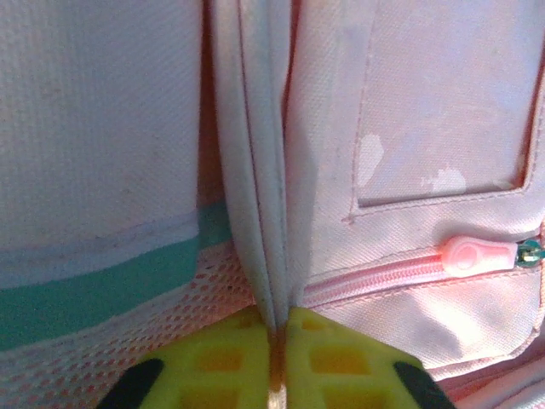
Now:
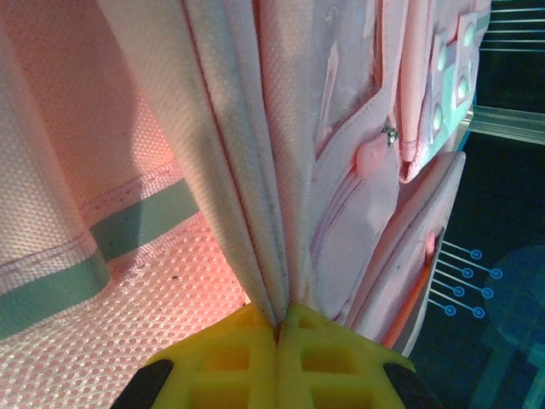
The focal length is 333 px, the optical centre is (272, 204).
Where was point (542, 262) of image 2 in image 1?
out of view
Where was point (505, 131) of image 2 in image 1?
out of view
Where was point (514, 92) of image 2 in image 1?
out of view
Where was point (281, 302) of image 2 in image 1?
moved
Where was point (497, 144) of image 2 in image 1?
out of view
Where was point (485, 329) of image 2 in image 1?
out of view
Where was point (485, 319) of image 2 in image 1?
out of view
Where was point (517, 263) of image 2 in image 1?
out of view
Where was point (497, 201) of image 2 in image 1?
out of view
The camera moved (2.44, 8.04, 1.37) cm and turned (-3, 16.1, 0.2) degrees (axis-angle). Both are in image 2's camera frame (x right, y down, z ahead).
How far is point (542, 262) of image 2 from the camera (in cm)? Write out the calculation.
In image 1: out of view, so can't triangulate
Depth ≈ 55.0 cm
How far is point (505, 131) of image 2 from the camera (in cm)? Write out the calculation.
In image 1: out of view, so can't triangulate
Depth ≈ 62.8 cm
